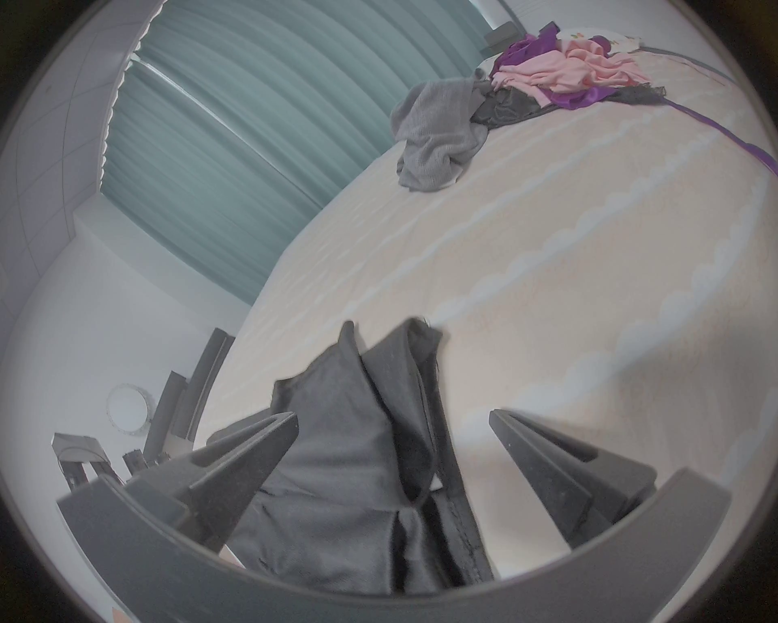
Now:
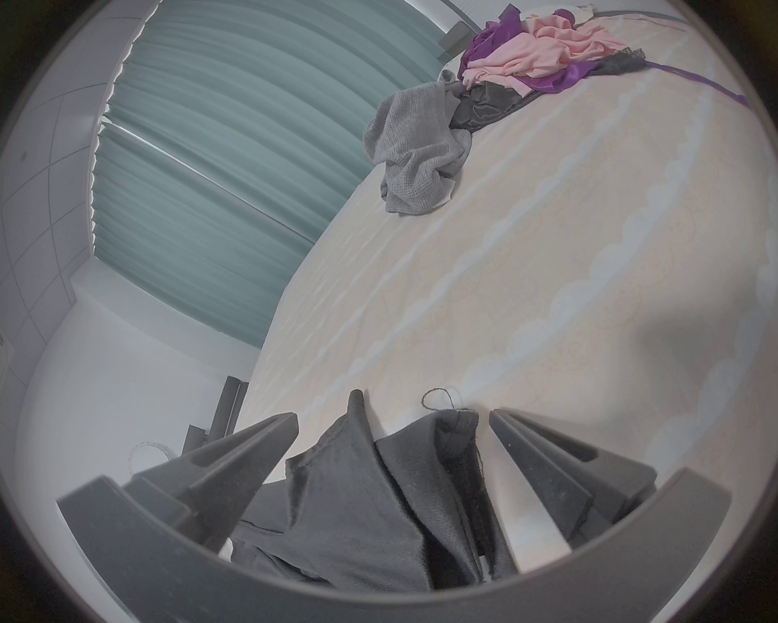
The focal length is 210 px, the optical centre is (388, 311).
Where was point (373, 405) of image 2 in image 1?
[361, 333]
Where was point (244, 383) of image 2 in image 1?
[231, 337]
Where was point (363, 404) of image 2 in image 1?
[353, 331]
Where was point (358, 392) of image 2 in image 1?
[350, 322]
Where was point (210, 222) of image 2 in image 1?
[222, 172]
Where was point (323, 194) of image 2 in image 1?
[340, 161]
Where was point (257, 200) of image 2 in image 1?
[272, 157]
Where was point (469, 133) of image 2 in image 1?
[487, 129]
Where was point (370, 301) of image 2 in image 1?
[370, 257]
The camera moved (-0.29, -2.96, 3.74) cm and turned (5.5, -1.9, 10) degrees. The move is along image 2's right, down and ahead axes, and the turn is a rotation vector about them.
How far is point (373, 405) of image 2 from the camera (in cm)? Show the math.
Match in image 1: (361, 333)
Lens distortion: small
Without the rotation = (361, 333) rotated by (-5.5, 1.9, -10) degrees = (374, 357)
Shift in y = 357 − 405 = -48 px
Pixels from centre = 357 − 311 = 46 px
Depth = (focal length × move down − pixels from centre × move ahead) / shift = (210 × (-2.96) − 46 × 3.74) / (-48) = (-621.6 − 172.04) / (-48) = -793.64 / (-48) = 16.5 cm
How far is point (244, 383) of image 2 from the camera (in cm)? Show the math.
Match in image 1: (231, 337)
Lens distortion: too large to triangulate
Depth ≈ 196.1 cm
